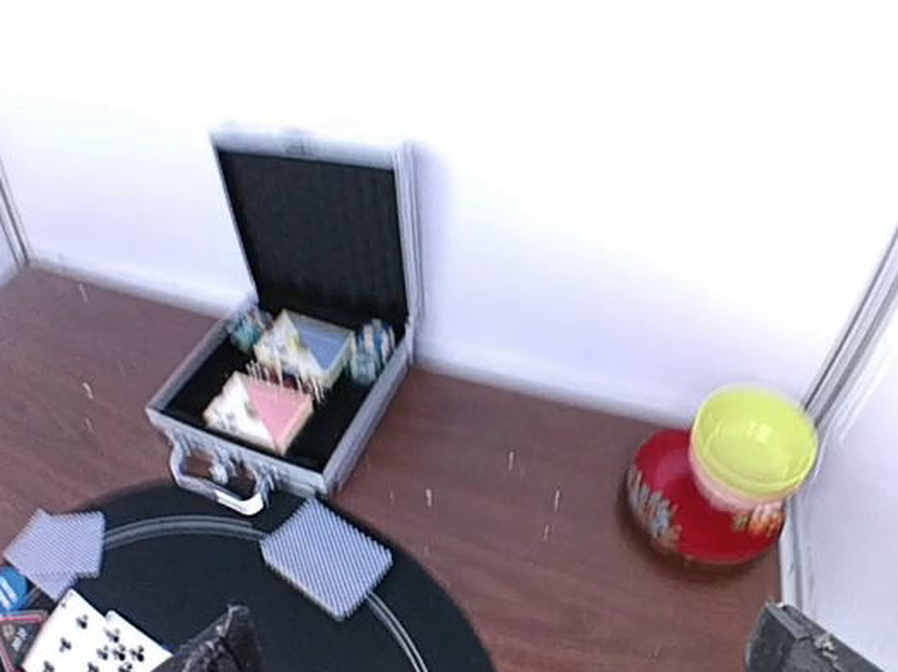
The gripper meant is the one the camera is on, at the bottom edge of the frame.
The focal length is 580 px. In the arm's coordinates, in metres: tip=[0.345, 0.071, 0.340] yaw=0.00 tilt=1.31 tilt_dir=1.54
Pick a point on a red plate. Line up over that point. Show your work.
Red plate: at (690, 527)
Where the gripper would land: below the picture
Gap right in the picture: about 0.198 m
Gap up in the picture: about 0.238 m
Picture right, in the arm's axes = (cos(yaw), sin(yaw)) = (cos(0.00), sin(0.00)) = (1.000, 0.000)
Picture up, in the arm's axes = (-sin(yaw), cos(yaw)) = (0.000, 1.000)
Move = gap right * picture right + gap up * picture up = 0.198 * (1.000, 0.000) + 0.238 * (0.000, 1.000) = (0.198, 0.238) m
Goal = tip + move = (0.345, 0.071) + (0.198, 0.238) = (0.543, 0.309) m
Length of the move = sqrt(0.198^2 + 0.238^2) = 0.310 m
Lined up before the move (within 0.02 m)? 0.310 >= 0.02, so no
